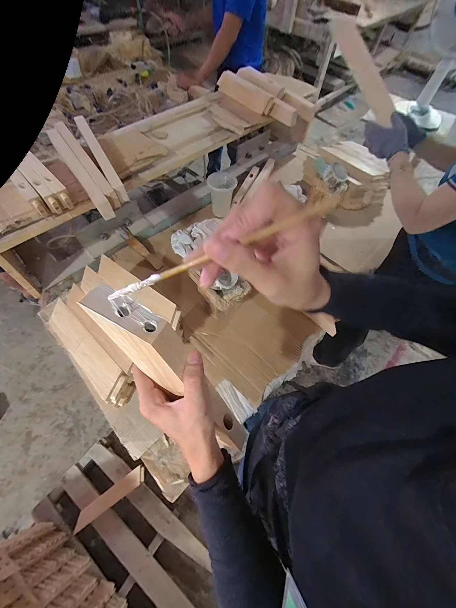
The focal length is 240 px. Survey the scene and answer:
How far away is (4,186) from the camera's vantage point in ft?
2.21

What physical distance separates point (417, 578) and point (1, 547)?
3.660 feet

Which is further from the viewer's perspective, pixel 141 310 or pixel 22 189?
pixel 22 189

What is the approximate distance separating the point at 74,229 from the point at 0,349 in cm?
84.5

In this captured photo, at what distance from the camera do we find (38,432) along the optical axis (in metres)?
1.16

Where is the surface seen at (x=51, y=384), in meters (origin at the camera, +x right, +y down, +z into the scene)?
(-0.958, 0.438, 1.305)

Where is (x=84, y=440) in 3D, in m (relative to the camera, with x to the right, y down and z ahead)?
(-0.694, 0.662, 1.165)

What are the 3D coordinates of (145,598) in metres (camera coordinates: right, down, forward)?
(-0.300, 1.069, 0.872)

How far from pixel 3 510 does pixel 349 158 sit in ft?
6.91

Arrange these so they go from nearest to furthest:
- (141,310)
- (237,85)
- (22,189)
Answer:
1. (141,310)
2. (22,189)
3. (237,85)

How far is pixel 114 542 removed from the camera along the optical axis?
0.93 metres

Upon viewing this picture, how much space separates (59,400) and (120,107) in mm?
1503

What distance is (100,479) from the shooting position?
1029mm

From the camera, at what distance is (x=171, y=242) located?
891 millimetres

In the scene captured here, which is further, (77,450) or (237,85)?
(77,450)

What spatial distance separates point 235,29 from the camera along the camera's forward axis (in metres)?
1.15

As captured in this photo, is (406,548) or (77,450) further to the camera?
(77,450)

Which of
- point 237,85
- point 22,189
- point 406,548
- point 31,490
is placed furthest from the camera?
point 31,490

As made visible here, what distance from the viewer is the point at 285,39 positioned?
6.372 feet

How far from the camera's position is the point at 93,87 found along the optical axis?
3.820ft

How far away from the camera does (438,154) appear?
2.740 feet

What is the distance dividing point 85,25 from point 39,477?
2.22m

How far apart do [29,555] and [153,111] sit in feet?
5.90
